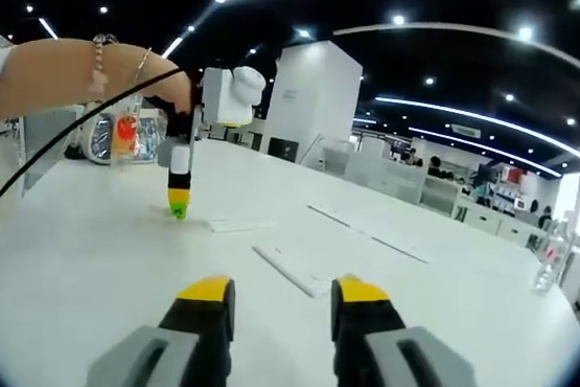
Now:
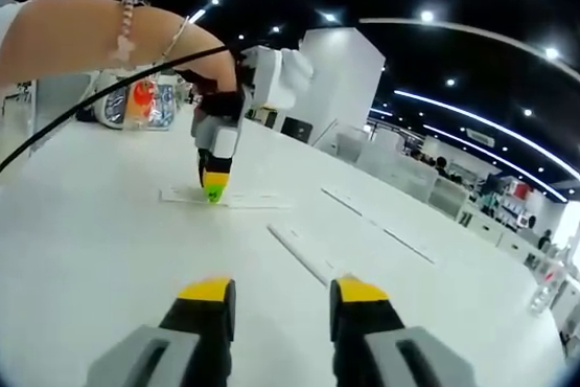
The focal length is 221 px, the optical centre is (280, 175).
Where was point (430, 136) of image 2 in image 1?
[416, 138]
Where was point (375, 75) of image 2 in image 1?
[354, 85]
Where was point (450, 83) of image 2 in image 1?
[430, 82]
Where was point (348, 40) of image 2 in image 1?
[324, 54]
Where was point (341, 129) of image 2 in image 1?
[327, 143]
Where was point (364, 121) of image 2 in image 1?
[349, 132]
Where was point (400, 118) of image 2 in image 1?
[385, 124]
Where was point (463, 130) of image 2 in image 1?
[448, 126]
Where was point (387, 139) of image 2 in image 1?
[373, 147]
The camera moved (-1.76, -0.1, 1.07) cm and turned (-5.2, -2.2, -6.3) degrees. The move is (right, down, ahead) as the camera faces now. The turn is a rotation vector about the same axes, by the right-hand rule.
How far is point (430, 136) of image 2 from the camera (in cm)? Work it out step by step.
Same point in image 1: (416, 138)
Lens distortion: too large to triangulate
Estimated depth ≈ 511.8 cm
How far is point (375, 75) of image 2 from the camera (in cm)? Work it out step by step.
Same point in image 1: (354, 85)
Lens distortion: too large to triangulate
Estimated depth ≈ 305.9 cm
